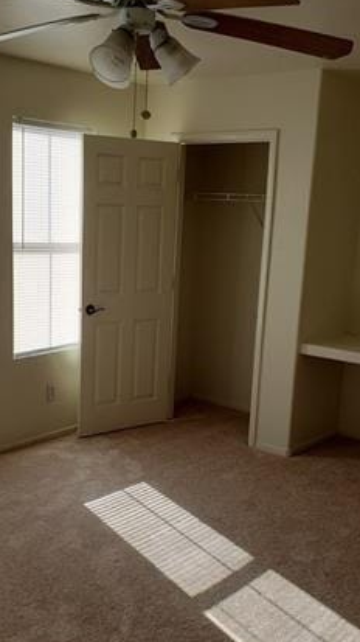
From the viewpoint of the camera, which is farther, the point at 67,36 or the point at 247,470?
the point at 247,470

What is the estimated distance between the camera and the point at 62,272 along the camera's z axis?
4525 millimetres

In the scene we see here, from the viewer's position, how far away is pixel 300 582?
2.96m

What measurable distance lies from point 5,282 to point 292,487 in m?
2.19

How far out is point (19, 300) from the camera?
4.27 meters

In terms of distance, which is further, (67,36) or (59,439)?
(59,439)

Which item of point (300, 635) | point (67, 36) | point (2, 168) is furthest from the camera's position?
point (2, 168)

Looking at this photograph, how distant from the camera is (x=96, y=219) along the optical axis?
172 inches

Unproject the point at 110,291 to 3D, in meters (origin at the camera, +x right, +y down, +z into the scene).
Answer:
(-0.48, -0.20, 4.53)

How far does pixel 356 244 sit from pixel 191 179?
4.75 feet

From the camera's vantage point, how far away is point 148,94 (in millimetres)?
4850

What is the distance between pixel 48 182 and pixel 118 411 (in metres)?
1.67

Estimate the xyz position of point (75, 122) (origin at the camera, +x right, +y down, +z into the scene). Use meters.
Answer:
(-0.71, -1.33, 4.43)

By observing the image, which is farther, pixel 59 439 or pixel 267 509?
pixel 59 439

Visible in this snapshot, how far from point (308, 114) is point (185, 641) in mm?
3046

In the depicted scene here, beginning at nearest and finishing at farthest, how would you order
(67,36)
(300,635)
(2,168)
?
1. (300,635)
2. (67,36)
3. (2,168)

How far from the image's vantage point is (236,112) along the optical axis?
4388mm

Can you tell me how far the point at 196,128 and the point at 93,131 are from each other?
0.71 m

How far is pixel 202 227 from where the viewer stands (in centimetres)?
548

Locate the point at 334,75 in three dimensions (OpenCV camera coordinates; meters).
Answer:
(0.93, -1.49, 4.09)

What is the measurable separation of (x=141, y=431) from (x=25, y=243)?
1597 mm

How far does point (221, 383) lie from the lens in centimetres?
556

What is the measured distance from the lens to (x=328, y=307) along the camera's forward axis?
180 inches
